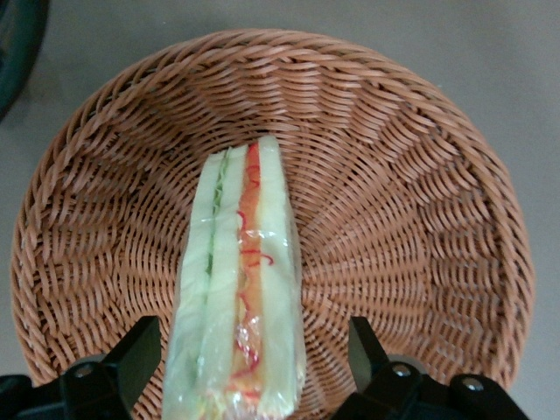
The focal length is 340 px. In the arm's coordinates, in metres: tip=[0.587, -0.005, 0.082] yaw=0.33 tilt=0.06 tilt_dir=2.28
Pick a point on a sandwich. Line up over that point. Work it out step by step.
Sandwich: at (241, 288)
Where the gripper would land: (257, 323)
Offset right in the image ≈ -0.004 m
Offset up in the image ≈ 0.025 m
Image right, in the arm's axes = (cos(yaw), sin(yaw)) = (cos(0.33), sin(0.33)) = (0.946, 0.324)
Image up, in the arm's axes = (-sin(yaw), cos(yaw)) = (-0.324, 0.946)
Move = offset right × image right + offset up × image up = -0.004 × (0.946, 0.324) + 0.025 × (-0.324, 0.946) = (-0.012, 0.022) m
Goal = tip + move = (0.587, -0.005) + (-0.012, 0.022) = (0.575, 0.017) m
Distance to move = √((-0.012)² + 0.022²) = 0.025 m
Lined up before moving (within 0.02 m)? 0.025 ≥ 0.02, so no
